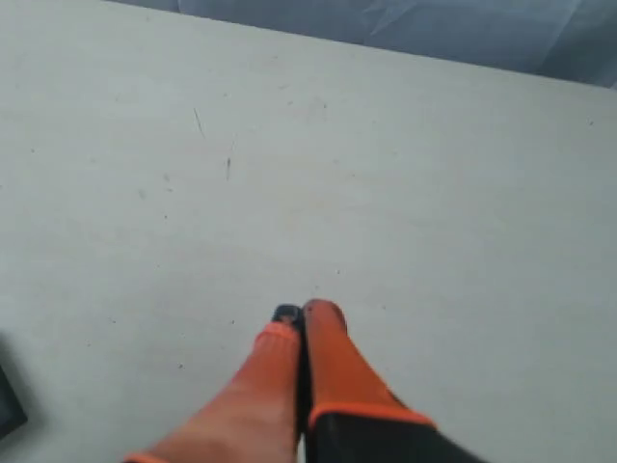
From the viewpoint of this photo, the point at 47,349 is 36.5 cm away.
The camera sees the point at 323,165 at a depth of 46.0 cm.
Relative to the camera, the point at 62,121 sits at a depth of 45.6 cm.
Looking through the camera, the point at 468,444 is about 36.2 cm away.
